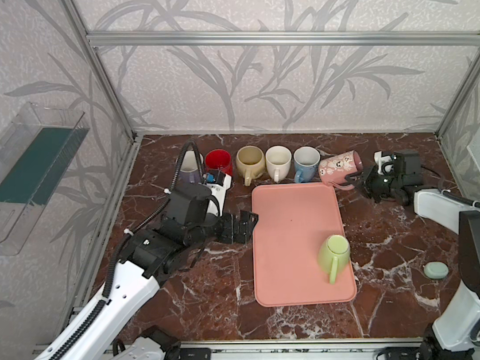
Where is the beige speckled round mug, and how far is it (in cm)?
(248, 160), 110.6 cm
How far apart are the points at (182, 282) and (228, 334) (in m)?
0.185
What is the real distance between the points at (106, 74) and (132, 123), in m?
0.226
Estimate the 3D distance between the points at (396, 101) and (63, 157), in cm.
104.3
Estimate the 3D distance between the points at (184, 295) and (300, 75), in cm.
76.1
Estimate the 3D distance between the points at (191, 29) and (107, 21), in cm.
23.8
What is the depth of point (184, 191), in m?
0.554
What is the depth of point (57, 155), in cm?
68.2
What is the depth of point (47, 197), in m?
0.659
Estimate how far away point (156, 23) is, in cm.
95.3
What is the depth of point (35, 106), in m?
0.771
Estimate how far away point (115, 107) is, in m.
1.136
